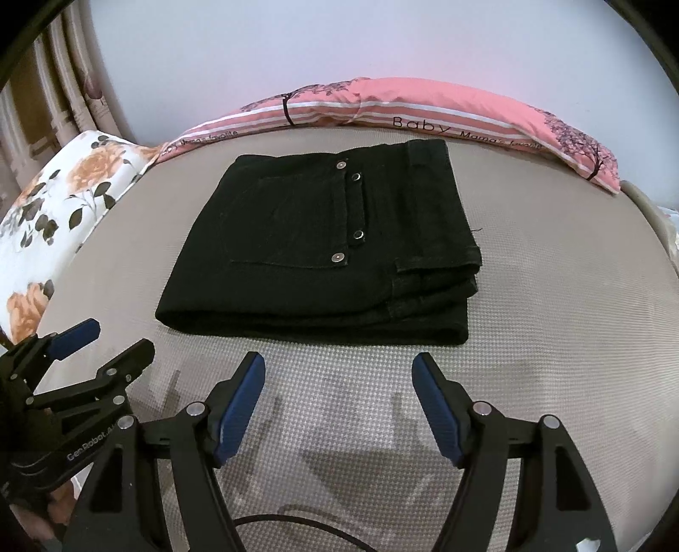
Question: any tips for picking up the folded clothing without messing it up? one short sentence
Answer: Grip through all the layers and lift it slowly so it doesn't unfold.

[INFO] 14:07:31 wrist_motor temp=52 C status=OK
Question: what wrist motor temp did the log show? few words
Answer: 52 C

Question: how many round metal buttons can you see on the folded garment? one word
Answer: Four

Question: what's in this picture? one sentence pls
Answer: A folded black garment lies on a light grey-beige padded surface, with a rolled pink fabric along the back edge, a floral fabric at the left and dark gripper arms in the foreground.

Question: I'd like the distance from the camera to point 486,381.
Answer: ~15.3 centimeters

